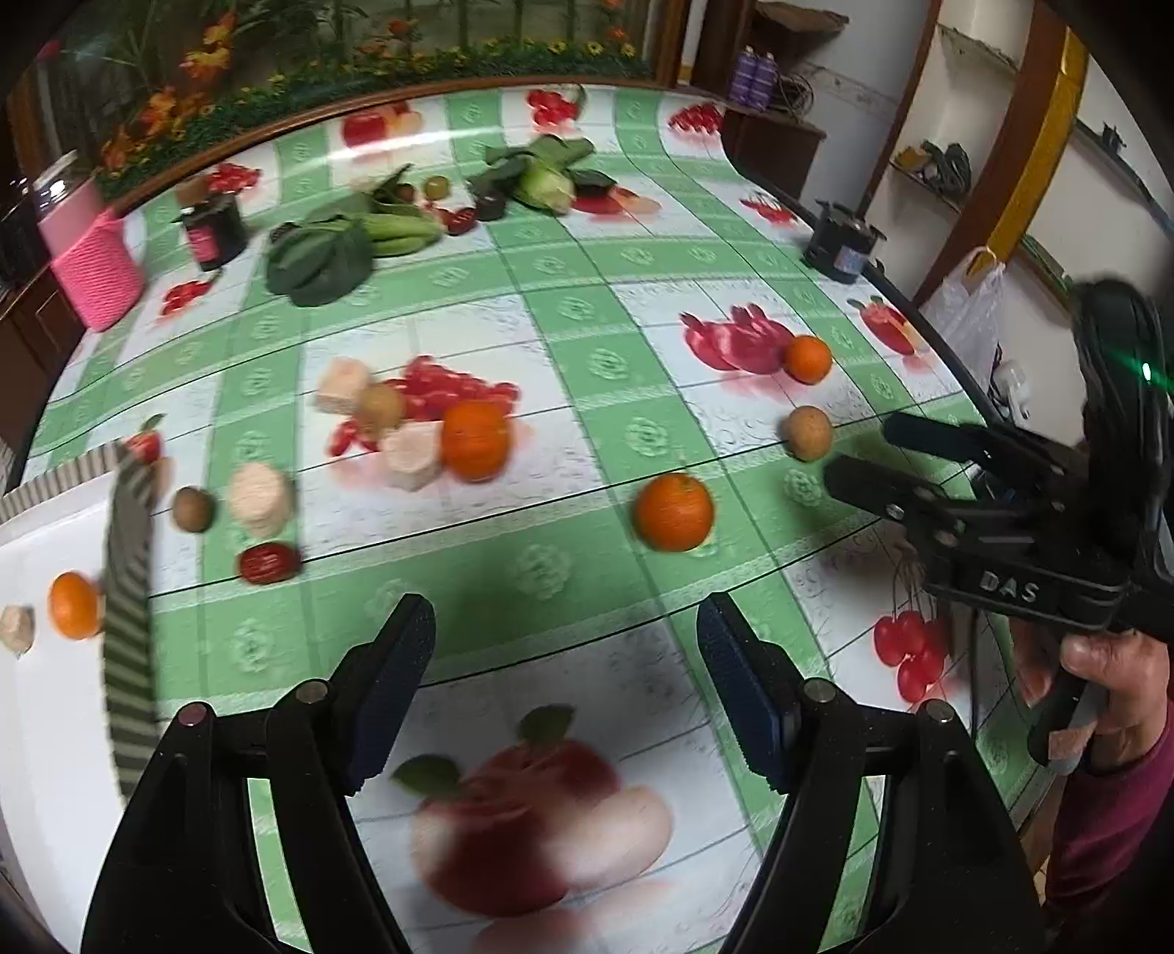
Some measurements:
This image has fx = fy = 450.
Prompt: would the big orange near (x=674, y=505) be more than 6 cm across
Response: no

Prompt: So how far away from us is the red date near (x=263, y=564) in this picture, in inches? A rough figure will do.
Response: 6 in

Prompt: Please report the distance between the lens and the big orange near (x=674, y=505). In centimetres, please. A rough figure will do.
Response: 16 cm

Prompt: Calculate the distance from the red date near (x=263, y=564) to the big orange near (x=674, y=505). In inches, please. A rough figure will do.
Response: 6 in

